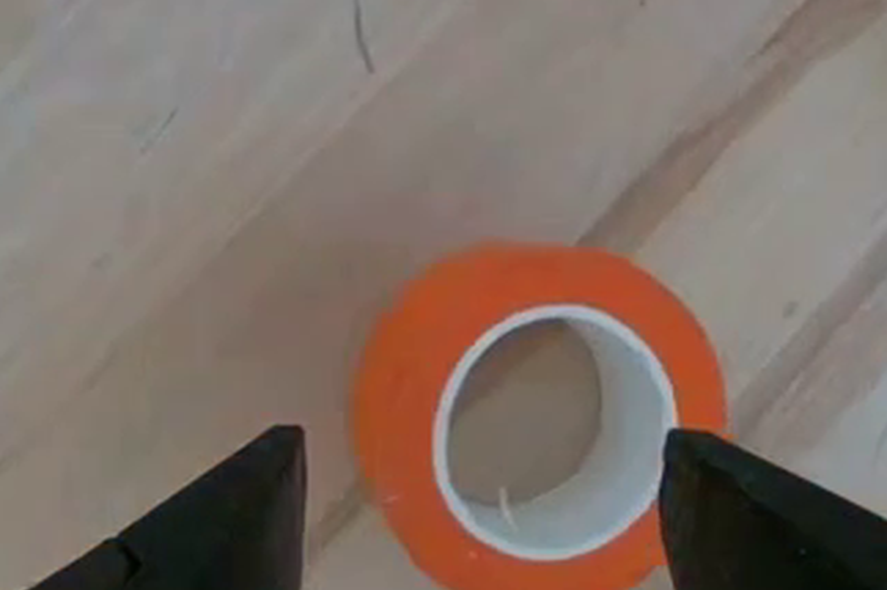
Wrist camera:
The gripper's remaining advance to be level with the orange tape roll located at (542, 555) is 1.2 in.
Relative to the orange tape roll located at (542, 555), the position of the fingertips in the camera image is higher.
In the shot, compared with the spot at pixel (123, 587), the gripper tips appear higher.
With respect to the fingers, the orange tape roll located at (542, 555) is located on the right.
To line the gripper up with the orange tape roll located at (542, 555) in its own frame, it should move 0.6 in to the right and 1.4 in down.
